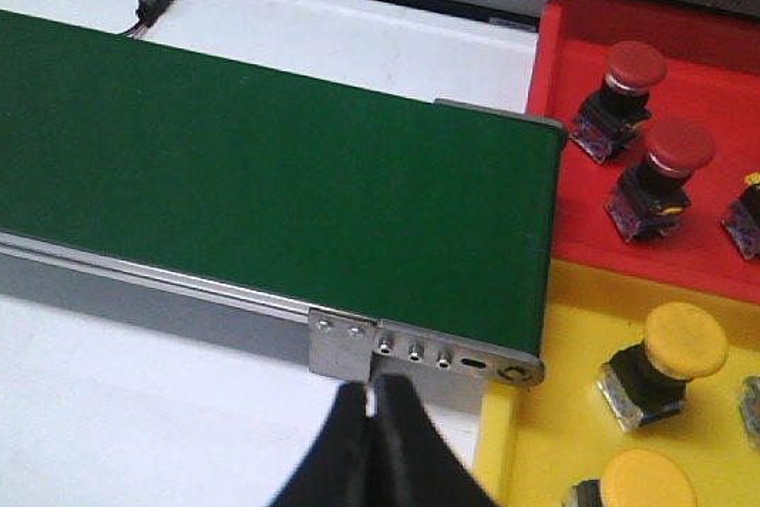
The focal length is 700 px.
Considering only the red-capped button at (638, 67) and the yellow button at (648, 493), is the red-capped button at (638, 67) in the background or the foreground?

the background

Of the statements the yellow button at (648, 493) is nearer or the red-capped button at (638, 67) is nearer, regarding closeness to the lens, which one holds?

the yellow button is nearer

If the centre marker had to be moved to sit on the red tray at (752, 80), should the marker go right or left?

right

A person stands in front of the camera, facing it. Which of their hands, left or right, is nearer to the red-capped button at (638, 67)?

left

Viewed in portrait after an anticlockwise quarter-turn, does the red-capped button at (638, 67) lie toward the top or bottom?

top

